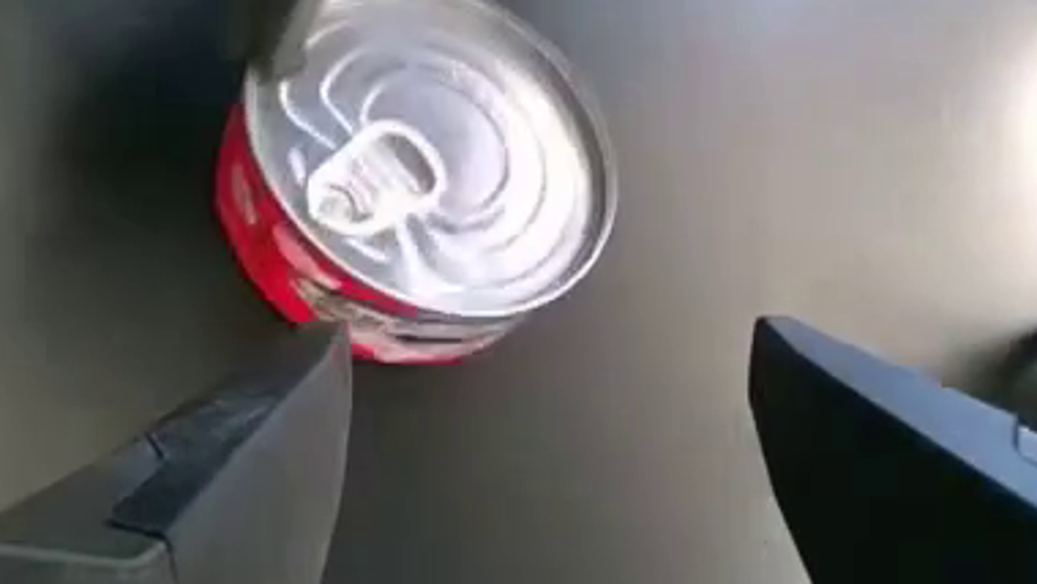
width of the tin at (416, 159) - 8.6 centimeters.
depth reading for the tin at (416, 159) - 18.4 centimeters.
